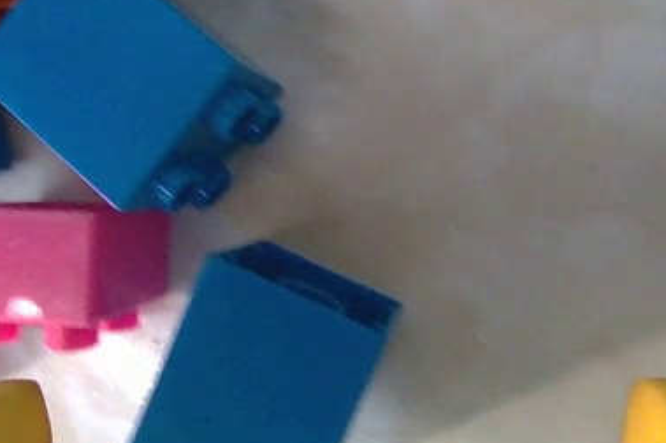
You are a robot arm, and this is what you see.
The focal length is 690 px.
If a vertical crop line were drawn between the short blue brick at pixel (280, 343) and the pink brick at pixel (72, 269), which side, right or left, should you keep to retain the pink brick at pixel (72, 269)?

Left.

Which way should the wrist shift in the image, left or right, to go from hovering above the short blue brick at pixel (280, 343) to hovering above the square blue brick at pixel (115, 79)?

Left.

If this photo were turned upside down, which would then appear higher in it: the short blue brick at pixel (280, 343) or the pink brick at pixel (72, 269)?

The short blue brick.

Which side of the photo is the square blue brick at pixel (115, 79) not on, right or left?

Right.

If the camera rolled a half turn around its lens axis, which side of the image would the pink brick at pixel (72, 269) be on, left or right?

Right.

